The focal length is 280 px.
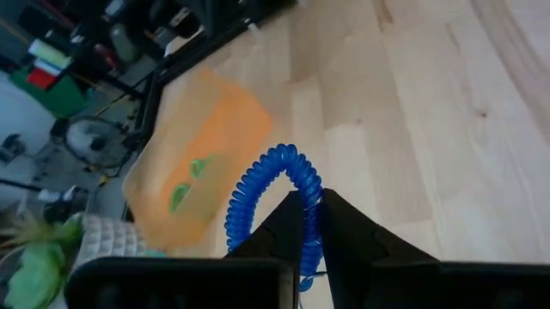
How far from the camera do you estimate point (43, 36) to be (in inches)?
77.61

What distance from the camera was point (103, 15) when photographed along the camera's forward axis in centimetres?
181.0

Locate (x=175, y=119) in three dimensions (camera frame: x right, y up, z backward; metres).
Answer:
(-0.184, 0.068, -0.503)

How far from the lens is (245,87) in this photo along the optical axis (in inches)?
19.39

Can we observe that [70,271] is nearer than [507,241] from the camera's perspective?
No

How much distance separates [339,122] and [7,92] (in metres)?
5.09

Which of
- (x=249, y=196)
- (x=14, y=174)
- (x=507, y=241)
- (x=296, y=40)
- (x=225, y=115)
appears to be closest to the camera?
(x=249, y=196)

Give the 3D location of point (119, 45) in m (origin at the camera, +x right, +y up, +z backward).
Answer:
(-1.964, 1.391, -3.434)

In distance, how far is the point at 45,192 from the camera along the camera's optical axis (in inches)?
111.11

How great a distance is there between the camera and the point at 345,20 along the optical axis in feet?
1.34

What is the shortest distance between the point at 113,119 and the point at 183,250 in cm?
328.8

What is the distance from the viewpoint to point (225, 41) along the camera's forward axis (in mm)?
592

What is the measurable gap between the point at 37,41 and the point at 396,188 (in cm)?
262.3

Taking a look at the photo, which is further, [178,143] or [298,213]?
[178,143]

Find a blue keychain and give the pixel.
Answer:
(274, 185)

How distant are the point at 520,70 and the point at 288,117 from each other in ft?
0.84

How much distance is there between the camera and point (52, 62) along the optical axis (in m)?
2.05

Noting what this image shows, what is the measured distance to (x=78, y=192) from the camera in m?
2.86
